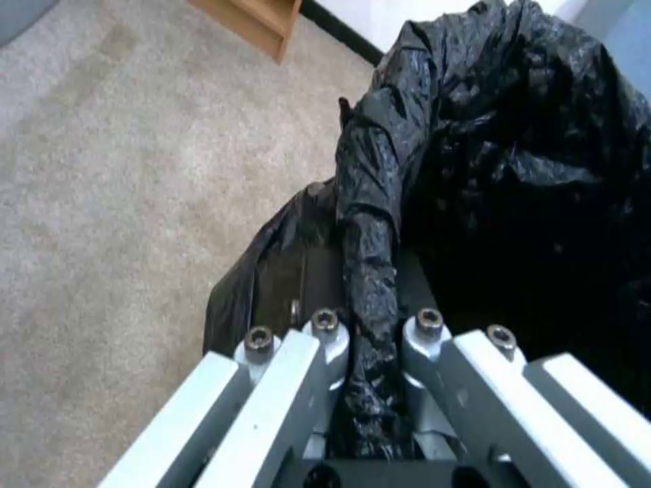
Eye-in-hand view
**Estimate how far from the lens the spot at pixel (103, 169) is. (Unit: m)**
0.475 meters

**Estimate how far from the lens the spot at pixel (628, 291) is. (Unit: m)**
0.197 meters

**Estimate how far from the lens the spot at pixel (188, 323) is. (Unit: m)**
0.432 meters

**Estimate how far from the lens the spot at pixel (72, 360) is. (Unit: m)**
0.351 meters

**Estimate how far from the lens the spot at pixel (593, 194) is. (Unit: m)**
0.185 meters

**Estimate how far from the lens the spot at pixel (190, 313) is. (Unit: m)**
0.440 meters

